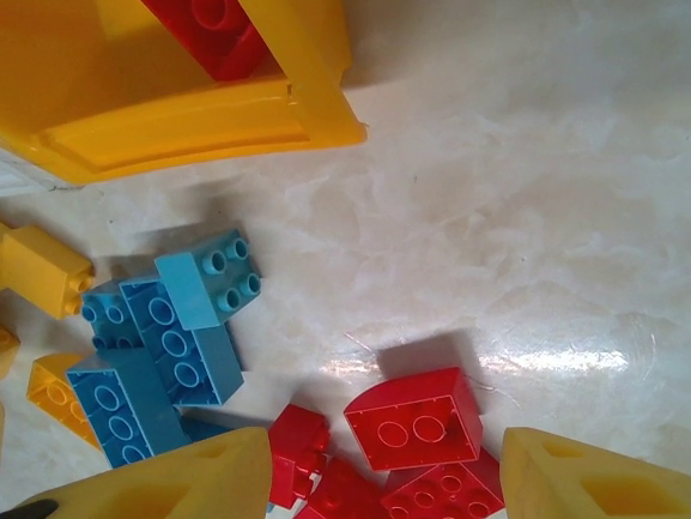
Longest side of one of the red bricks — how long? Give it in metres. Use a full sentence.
Physically, the red bricks are about 0.052 m in length.
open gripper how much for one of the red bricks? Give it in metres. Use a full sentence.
The estimated width of one of the red bricks is 0.037 m.
